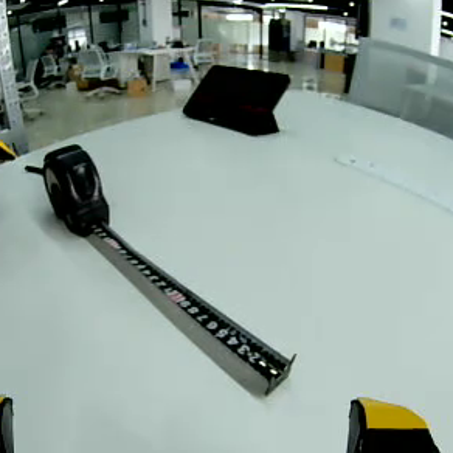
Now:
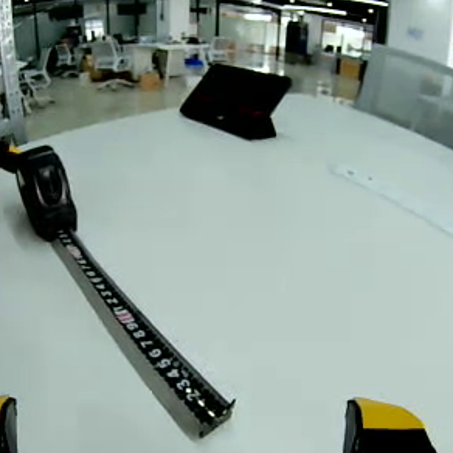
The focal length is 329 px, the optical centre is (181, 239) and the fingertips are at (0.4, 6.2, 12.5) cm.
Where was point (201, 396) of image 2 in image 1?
[261, 357]
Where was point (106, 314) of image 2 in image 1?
[157, 297]
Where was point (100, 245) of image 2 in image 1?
[135, 237]
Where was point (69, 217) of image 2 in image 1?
[101, 213]
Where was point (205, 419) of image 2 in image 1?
[270, 377]
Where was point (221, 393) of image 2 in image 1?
[281, 352]
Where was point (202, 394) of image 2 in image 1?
[262, 356]
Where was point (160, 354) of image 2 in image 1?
[217, 326]
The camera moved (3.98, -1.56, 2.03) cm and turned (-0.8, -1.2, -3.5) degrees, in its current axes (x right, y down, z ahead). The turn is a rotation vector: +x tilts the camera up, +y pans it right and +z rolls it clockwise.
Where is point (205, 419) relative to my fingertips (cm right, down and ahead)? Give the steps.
In image 1: (270, 377)
Lens distortion: too large to triangulate
Depth ≈ 16.5 cm
Right of the camera ≈ 1.4 cm
Down from the camera ≈ 10.1 cm
From the fingertips = (right, down, depth) − fingertips = (1.4, 10.1, 16.5) − (0.4, 6.2, 12.5) = (1.0, 3.9, 4.0) cm
Between the fingers? no
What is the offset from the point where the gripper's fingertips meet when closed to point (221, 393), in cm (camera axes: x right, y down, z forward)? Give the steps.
In image 1: (281, 352)
Lens distortion: large, but it has little effect on this depth
Corrected for the turn = (281, 352) rotated by (0.8, 1.2, 3.5) degrees = (281, 354)
Parallax in x = 281 − 221 = 60 px
Pixels from centre = 281 − 181 = 100 px
Depth = (focal length × move right − pixels from centre × move ahead) / parallax = (329 × 3.98 − 100 × 2.03) / 60 = (1309.42 − 203) / 60 = 1106.42 / 60 = 18.4 cm
Right of the camera ≈ 2.4 cm
Down from the camera ≈ 9.3 cm
From the fingertips = (right, down, depth) − fingertips = (2.4, 9.3, 18.4) − (0.4, 6.2, 12.5) = (2.0, 3.1, 5.9) cm
Between the fingers? no
